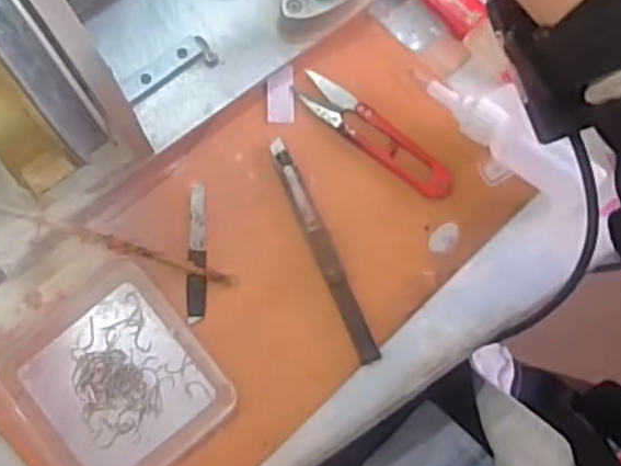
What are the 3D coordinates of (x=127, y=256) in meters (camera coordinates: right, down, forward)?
(-0.106, 0.013, 0.409)

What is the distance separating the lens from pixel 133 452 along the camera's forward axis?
0.389 m

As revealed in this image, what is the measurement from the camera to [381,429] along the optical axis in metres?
0.501

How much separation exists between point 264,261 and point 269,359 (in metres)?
0.055

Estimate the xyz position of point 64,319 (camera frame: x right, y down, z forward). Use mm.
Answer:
(-144, 51, 407)

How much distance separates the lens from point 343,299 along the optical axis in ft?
1.353

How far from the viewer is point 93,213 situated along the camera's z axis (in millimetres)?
421

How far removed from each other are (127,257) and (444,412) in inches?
9.56

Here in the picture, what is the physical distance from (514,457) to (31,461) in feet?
0.891

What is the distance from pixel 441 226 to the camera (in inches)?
16.82

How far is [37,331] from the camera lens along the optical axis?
1.330 feet

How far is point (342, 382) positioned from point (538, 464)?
0.110m

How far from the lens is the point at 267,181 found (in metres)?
0.426

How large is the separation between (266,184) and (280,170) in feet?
0.038

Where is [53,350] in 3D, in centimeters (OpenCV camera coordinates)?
(-14.9, 6.8, 40.1)

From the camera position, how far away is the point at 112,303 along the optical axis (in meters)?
0.408

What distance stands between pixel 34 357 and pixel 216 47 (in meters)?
0.209

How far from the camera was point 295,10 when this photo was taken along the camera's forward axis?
1.306 ft
